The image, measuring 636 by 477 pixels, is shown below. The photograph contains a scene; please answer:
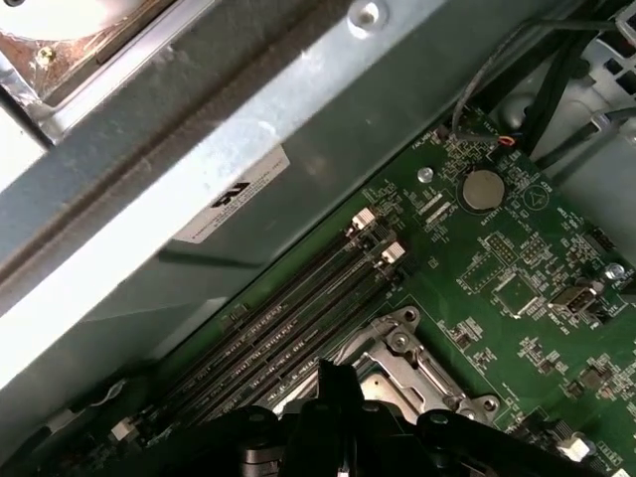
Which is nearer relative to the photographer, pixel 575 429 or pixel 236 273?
pixel 236 273

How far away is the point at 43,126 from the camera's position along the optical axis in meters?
0.23

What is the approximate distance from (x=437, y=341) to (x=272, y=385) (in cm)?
8.4

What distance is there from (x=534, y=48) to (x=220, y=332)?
228mm

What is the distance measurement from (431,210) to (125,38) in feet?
0.66

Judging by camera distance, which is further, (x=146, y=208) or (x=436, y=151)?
(x=436, y=151)

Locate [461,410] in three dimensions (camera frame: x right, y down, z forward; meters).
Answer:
(0.069, 0.078, 0.184)

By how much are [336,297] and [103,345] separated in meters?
0.10

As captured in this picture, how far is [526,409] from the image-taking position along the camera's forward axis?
0.19m

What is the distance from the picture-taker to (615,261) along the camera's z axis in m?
0.19

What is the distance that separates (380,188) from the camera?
19.9 centimetres

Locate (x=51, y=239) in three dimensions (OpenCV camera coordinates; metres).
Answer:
(-0.033, -0.001, 0.049)

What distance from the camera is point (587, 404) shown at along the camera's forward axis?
7.30 inches

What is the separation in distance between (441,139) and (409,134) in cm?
2.0

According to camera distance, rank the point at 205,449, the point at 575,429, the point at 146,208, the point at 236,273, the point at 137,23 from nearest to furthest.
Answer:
the point at 146,208 → the point at 205,449 → the point at 236,273 → the point at 575,429 → the point at 137,23

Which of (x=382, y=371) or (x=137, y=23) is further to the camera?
(x=137, y=23)

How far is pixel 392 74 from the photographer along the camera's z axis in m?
0.10

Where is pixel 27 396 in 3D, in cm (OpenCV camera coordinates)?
(-8.3, 4.3, 11.2)

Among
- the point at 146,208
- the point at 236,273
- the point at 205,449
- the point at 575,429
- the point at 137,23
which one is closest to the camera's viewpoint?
the point at 146,208

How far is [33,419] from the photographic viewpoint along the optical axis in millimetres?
137

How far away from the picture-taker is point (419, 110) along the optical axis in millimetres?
161

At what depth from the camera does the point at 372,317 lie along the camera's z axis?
19.4cm

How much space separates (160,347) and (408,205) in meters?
0.14
